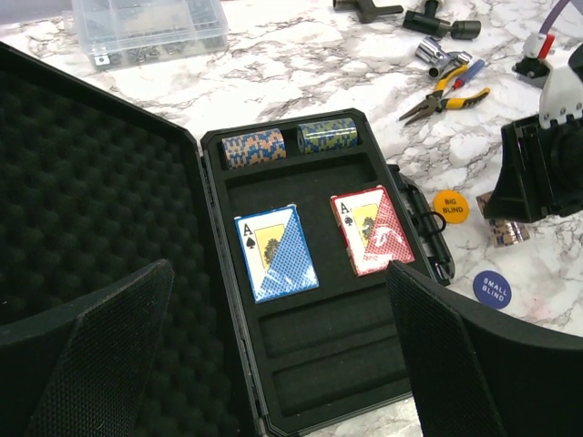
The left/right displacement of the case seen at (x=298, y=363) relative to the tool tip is 0.4 in to the right.
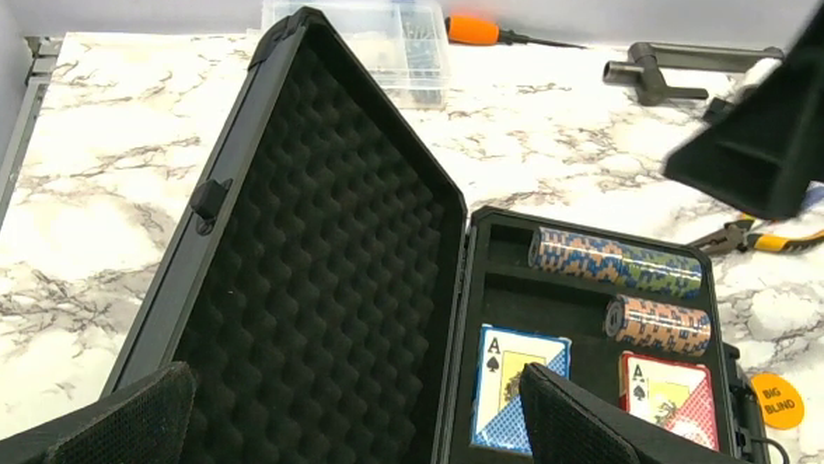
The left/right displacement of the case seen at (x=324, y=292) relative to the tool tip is 1.1 in to the left.
